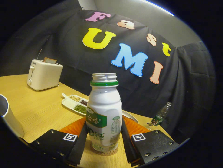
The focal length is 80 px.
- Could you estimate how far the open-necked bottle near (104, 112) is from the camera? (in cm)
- 8.6 cm.
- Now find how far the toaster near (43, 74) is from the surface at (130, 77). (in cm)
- 67.6 cm.
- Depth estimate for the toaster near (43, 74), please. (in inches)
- 10.7 in.
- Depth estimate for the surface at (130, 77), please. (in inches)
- 27.6 in.
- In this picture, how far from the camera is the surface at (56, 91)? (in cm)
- 39.8 cm.
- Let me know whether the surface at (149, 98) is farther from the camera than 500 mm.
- Yes.
